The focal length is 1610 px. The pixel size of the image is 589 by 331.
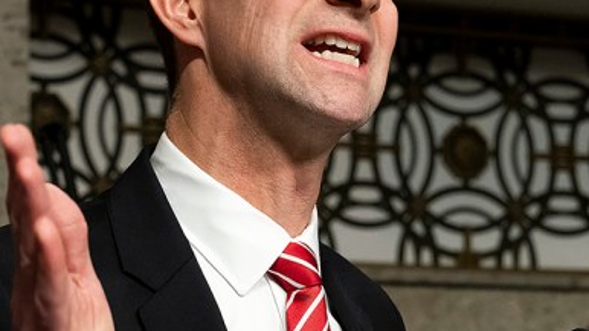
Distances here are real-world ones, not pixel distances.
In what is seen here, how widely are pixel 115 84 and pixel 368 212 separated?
3.70 feet

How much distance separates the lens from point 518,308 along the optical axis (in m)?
6.32

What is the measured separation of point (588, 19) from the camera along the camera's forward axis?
6.71 m

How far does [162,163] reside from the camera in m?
2.13

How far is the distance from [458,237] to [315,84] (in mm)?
4467

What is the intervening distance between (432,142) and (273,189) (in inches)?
175

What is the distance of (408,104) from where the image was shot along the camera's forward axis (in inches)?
255

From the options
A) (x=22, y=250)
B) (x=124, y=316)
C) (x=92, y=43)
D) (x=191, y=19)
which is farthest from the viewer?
(x=92, y=43)

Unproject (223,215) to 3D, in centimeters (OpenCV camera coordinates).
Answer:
(-9, 6, 202)

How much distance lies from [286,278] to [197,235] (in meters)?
0.12

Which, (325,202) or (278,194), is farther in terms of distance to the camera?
(325,202)

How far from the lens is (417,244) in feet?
20.9

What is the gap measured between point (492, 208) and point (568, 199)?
1.10 ft

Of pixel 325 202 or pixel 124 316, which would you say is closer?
pixel 124 316

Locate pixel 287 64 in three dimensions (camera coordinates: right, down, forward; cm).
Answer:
(-1, -13, 209)

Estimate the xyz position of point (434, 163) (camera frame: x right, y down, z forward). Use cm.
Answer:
(56, -1, 647)

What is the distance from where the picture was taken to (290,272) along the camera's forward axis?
1991mm

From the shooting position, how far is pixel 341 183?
6273 millimetres

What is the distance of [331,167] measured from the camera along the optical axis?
246 inches

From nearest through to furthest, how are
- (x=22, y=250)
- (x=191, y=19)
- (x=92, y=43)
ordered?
(x=22, y=250)
(x=191, y=19)
(x=92, y=43)

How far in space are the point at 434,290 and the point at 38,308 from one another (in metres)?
5.10

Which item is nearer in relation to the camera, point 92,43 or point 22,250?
point 22,250

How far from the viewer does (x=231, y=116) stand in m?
2.13
